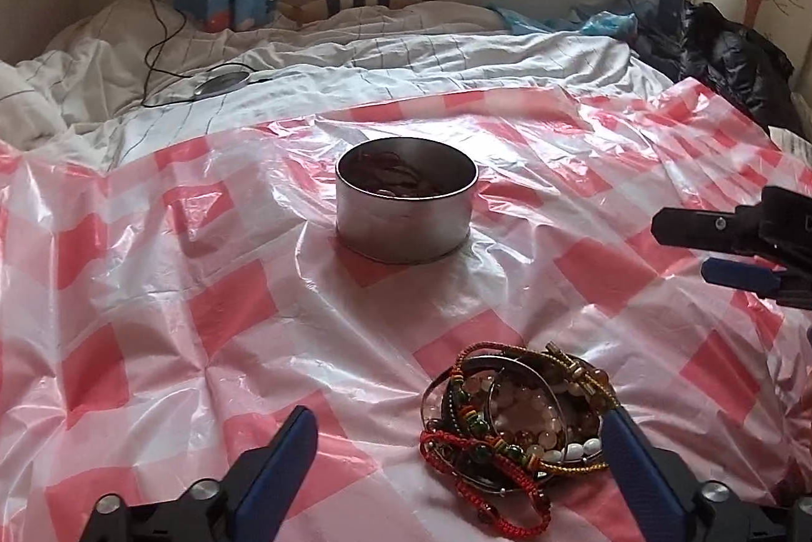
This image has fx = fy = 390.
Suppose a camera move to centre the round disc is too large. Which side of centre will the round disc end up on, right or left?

right

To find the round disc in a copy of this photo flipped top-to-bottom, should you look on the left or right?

left

